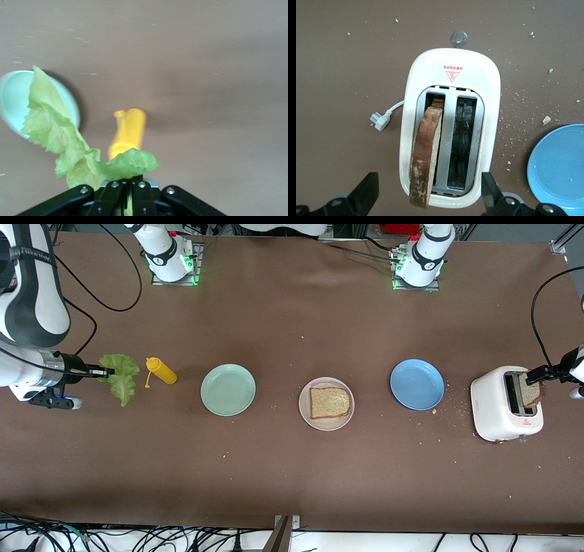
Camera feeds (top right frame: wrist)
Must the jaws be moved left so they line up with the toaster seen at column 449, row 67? No
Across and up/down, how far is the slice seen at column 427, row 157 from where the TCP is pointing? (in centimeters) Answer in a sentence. The sideways and vertical offset from the gripper's axis to the slice seen at column 427, row 157 is 0.3 cm left and 1.7 cm up.
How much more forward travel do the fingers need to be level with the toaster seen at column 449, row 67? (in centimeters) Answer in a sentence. Projected onto the approach axis, the distance from the fingertips to the toaster seen at column 449, row 67 comes to 6.5 cm.
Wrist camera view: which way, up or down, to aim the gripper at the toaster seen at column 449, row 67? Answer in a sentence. For pointing at the toaster seen at column 449, row 67, the required shift in the wrist image is up.
